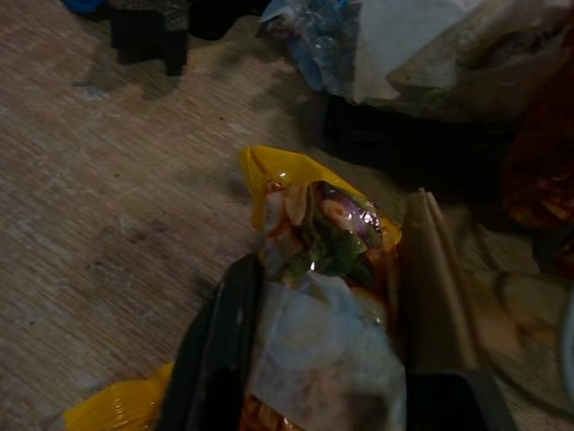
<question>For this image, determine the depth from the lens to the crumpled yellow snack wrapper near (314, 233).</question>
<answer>roughly 8.4 centimeters</answer>
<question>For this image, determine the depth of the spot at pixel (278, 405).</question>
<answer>roughly 6.7 centimeters</answer>
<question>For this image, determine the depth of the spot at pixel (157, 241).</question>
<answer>roughly 16.8 centimeters</answer>
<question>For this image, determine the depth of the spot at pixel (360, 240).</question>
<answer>roughly 8.2 centimeters</answer>
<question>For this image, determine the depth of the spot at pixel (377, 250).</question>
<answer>roughly 8.4 centimeters</answer>
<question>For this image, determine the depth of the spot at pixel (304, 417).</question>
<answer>roughly 6.6 centimeters</answer>
